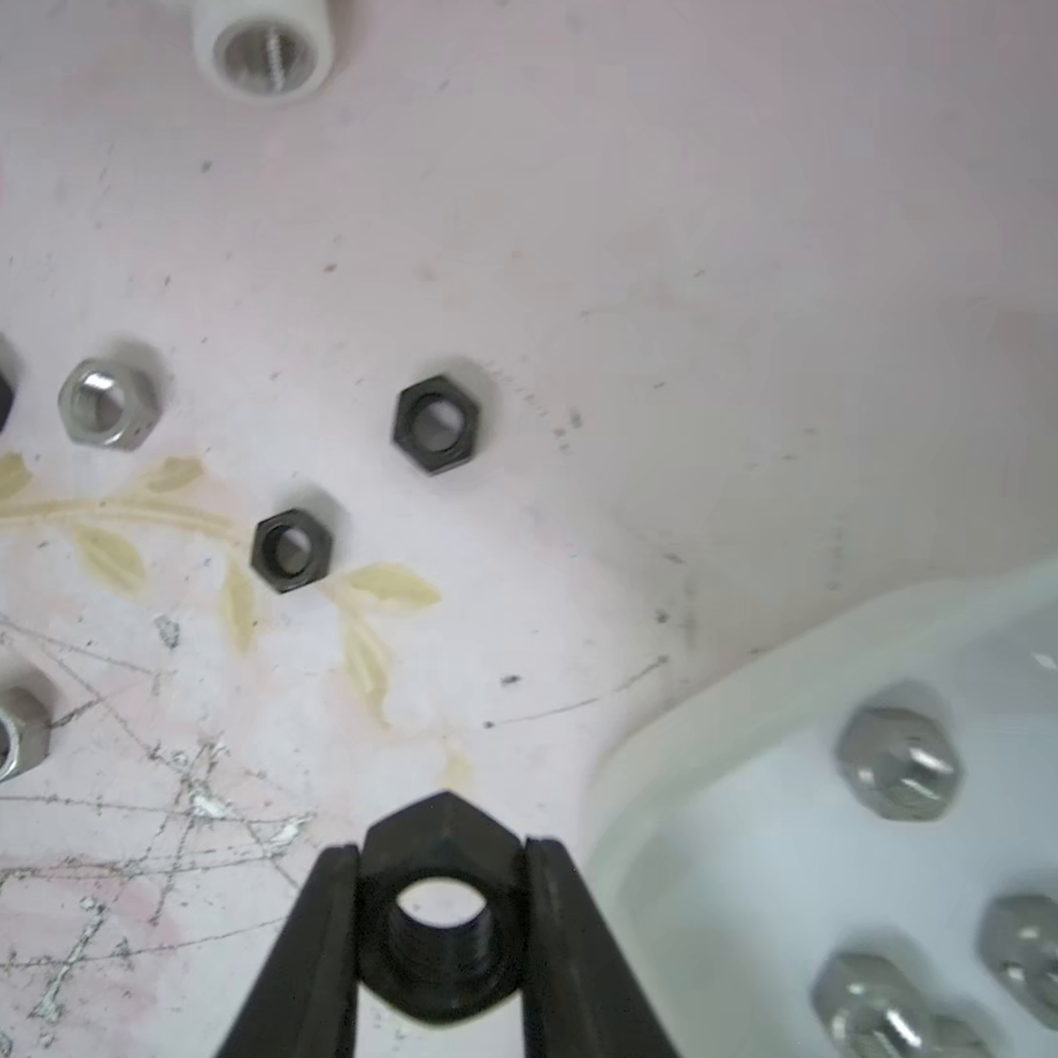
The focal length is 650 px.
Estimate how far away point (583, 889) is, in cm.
8.2
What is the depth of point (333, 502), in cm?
19.8
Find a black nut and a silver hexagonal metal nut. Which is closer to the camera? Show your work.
Black nut: at (438, 971), depth ≈ 9.0 cm
Silver hexagonal metal nut: at (105, 397), depth ≈ 20.6 cm
Compare the depths: 9.0 < 20.6
Closer: black nut
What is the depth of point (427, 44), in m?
0.204
